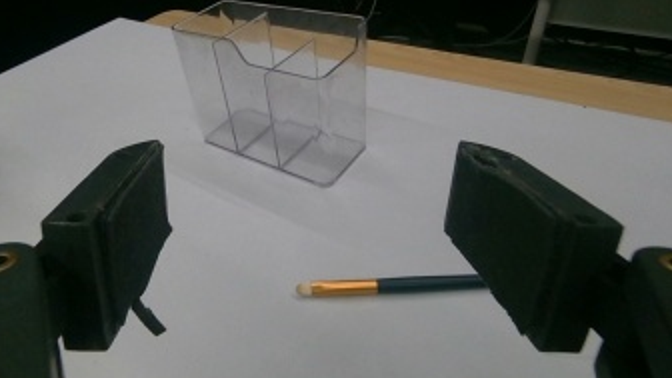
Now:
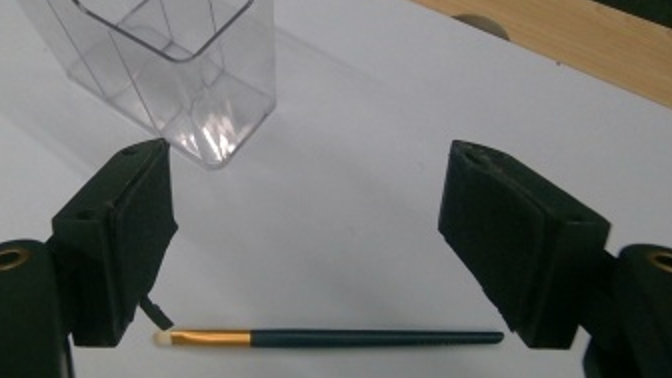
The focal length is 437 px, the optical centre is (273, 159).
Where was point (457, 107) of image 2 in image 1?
[508, 138]
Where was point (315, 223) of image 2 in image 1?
[411, 215]
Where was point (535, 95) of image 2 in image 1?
[570, 127]
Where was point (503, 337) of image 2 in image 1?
hidden
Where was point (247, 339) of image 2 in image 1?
[373, 285]
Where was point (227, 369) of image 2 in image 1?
[357, 313]
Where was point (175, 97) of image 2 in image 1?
[306, 114]
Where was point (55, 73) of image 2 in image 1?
[195, 142]
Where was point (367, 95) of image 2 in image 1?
[434, 137]
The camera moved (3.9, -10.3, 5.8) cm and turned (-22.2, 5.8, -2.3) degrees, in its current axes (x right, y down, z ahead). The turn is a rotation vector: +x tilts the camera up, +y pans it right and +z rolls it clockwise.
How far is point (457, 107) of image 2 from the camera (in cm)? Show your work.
Match in image 1: (508, 138)
Lens distortion: small
Corrected for the turn = (508, 138) rotated by (22.2, -5.8, 2.3) degrees = (476, -29)
Parallax in y = -29 − 107 = -136 px
Pixels from centre = -29 − 159 = -188 px
Depth = (focal length × move down − pixels from centre × move ahead) / parallax = (437 × (-10.3) − (-188) × 5.8) / (-136) = (-4501.1 − (-1090.4)) / (-136) = -3410.7 / (-136) = 25.1 cm
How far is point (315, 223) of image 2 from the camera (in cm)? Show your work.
Match in image 1: (411, 215)
Lens distortion: small
Corrected for the turn = (411, 215) rotated by (22.2, -5.8, 2.3) degrees = (367, 48)
Parallax in y = 48 − 223 = -175 px
Pixels from centre = 48 − 159 = -111 px
Depth = (focal length × move down − pixels from centre × move ahead) / parallax = (437 × (-10.3) − (-111) × 5.8) / (-175) = (-4501.1 − (-643.8)) / (-175) = -3857.3 / (-175) = 22.0 cm
